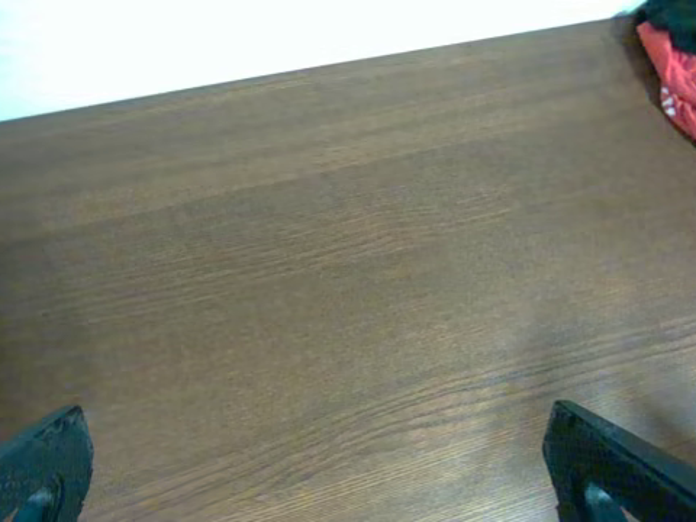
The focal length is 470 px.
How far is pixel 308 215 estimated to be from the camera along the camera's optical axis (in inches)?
18.46

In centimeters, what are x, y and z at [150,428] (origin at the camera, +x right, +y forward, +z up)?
(-15.9, 36.7, -13.4)

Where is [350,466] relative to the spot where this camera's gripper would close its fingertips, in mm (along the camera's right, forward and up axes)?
(8, 280, -130)

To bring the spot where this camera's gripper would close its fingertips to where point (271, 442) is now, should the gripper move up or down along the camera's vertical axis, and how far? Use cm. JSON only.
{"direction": "down", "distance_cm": 11.2}

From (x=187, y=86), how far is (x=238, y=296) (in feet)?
0.858

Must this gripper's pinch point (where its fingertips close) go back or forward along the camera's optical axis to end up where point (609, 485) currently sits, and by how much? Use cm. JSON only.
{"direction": "back", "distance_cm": 1.7}

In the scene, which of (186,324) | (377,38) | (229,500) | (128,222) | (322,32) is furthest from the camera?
(377,38)

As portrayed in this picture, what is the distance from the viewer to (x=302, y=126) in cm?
51.6

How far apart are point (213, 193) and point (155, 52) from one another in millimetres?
158

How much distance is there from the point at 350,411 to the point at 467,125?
0.346 meters

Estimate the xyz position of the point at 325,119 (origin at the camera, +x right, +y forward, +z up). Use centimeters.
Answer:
(-2.6, 52.4, 15.7)

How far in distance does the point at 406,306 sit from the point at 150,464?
253mm

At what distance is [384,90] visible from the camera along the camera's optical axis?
553 mm

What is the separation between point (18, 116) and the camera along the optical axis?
1.564ft

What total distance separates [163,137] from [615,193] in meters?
0.493

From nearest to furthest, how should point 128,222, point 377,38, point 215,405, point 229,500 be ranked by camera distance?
1. point 229,500
2. point 215,405
3. point 128,222
4. point 377,38

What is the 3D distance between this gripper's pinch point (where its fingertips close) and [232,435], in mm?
310

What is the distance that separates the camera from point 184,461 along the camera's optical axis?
0.360 meters

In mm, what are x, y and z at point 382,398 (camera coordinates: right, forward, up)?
(28, 402, -116)

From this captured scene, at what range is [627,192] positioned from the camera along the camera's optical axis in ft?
1.744

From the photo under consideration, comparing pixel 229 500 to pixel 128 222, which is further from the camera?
pixel 128 222

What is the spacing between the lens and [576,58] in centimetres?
61.7

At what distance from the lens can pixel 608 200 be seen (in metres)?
0.522

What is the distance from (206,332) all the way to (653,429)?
1.304ft

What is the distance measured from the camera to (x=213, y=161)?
0.482 meters

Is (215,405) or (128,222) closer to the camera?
(215,405)

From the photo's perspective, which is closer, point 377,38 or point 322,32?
point 322,32
